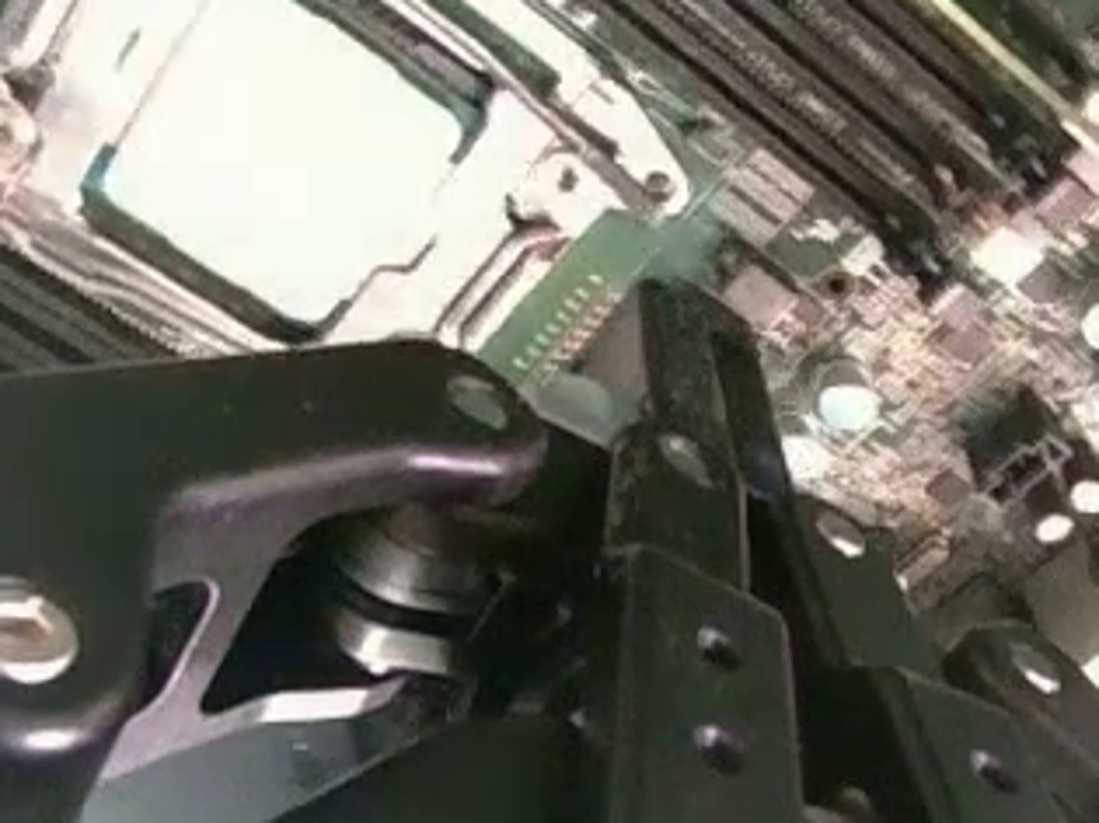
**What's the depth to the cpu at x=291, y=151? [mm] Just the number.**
202

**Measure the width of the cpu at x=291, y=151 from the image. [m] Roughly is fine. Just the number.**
0.04

